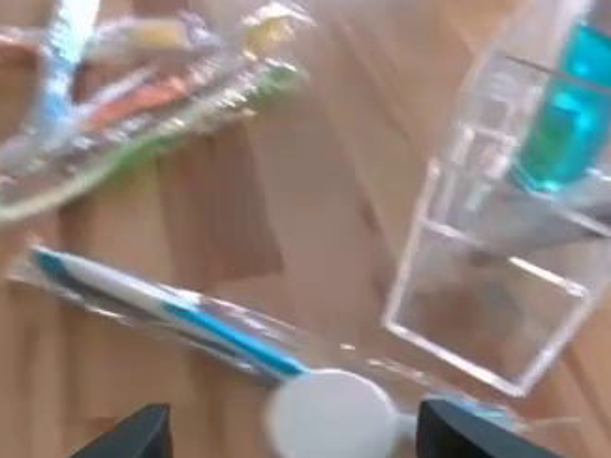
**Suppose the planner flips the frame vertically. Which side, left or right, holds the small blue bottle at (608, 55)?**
right

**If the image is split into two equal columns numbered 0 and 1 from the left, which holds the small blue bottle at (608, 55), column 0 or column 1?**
column 1

